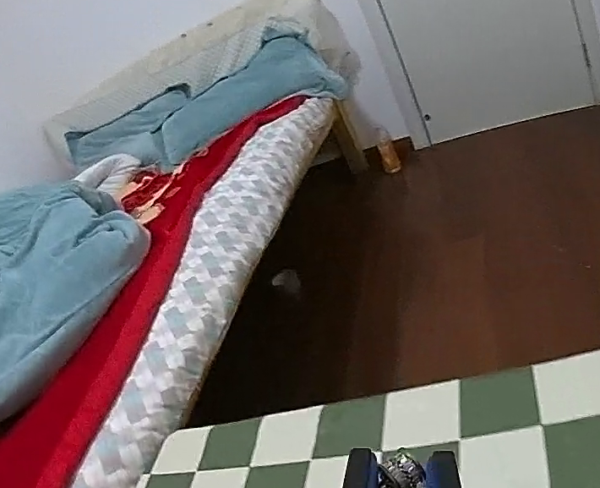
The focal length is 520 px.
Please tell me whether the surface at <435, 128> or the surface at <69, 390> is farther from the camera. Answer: the surface at <435, 128>
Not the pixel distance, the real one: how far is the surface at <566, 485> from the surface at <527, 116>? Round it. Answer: 7 ft
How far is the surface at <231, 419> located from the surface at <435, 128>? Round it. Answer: 5 ft
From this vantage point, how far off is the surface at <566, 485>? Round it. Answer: 1 ft
